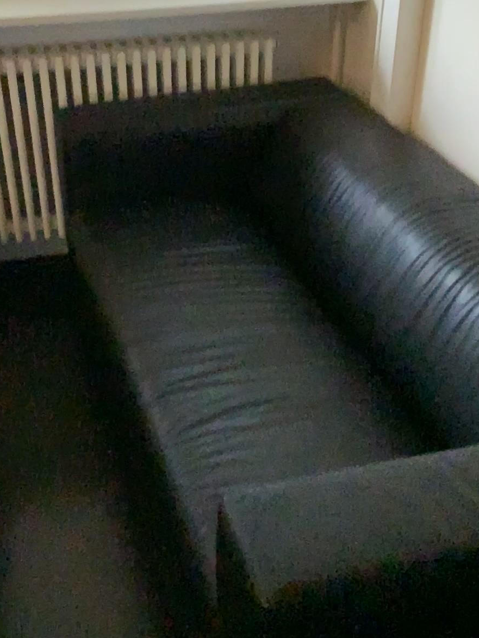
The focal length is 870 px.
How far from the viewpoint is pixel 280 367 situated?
1760mm

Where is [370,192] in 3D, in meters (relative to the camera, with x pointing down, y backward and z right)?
(-0.29, -1.98, 0.30)

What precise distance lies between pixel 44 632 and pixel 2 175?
1483 mm

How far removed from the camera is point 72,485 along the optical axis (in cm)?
207

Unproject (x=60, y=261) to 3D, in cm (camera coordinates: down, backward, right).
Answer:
(-20, -293, -61)

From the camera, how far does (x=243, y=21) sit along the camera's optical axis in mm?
2731

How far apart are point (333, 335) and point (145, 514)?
0.56 meters

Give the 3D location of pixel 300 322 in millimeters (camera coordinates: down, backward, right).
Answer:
(7, -1914, 134)

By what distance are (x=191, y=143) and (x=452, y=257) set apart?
982mm

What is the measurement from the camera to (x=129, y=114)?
2.37 m

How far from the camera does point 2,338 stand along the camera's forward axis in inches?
101

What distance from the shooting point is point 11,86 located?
2549 millimetres

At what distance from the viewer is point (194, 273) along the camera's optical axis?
2061 millimetres

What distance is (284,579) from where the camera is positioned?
3.53 feet

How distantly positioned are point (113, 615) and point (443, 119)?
55.4 inches

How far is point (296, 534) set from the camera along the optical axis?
3.66 ft
